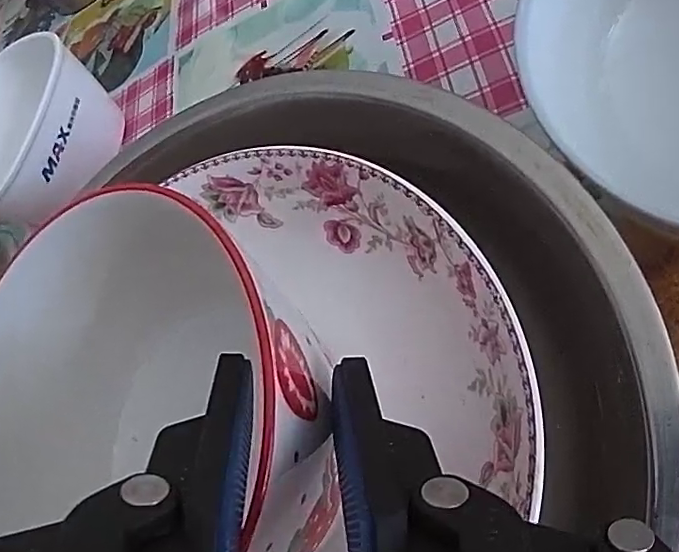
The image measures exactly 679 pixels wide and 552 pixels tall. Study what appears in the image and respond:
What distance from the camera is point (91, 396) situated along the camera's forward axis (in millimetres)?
174

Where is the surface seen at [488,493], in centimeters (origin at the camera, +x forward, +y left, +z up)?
(8.3, -2.2, -3.1)

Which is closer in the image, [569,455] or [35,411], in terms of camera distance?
[569,455]

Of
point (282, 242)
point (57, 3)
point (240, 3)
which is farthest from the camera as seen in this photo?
point (57, 3)

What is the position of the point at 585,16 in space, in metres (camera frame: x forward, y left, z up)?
(0.156, -0.073, 0.073)

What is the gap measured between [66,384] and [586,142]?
0.161m

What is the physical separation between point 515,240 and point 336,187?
0.055 meters

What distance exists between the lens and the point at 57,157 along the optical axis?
272 millimetres

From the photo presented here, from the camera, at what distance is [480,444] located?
0.458ft

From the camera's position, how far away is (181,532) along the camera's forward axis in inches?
3.06

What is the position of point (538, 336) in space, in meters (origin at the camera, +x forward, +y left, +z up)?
(0.126, -0.042, -0.013)

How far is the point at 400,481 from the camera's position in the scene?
0.090 m

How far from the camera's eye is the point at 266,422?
103mm

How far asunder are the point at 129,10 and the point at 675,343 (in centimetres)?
36.9

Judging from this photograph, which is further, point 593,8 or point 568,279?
point 593,8

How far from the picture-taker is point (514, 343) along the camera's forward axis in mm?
124

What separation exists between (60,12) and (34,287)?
36.0cm

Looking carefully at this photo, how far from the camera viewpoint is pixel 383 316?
0.168 meters

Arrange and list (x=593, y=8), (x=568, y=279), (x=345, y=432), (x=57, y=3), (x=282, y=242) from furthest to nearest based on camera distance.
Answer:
(x=57, y=3) > (x=282, y=242) > (x=593, y=8) > (x=568, y=279) > (x=345, y=432)

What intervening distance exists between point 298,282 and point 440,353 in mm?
53

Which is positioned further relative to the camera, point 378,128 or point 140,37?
point 140,37

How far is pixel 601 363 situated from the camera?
0.117 m

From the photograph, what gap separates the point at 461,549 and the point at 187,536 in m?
0.036
